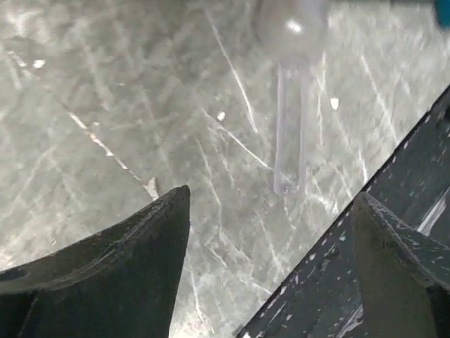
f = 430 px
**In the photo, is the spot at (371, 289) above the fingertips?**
No.

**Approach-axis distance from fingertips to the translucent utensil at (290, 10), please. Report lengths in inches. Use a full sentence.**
Depth-wise, along the approach, the translucent utensil at (290, 10) lies in front of the fingers by 10.7 inches.

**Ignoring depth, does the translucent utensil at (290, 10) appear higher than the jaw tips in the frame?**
Yes.

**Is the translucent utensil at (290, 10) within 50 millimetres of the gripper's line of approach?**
no

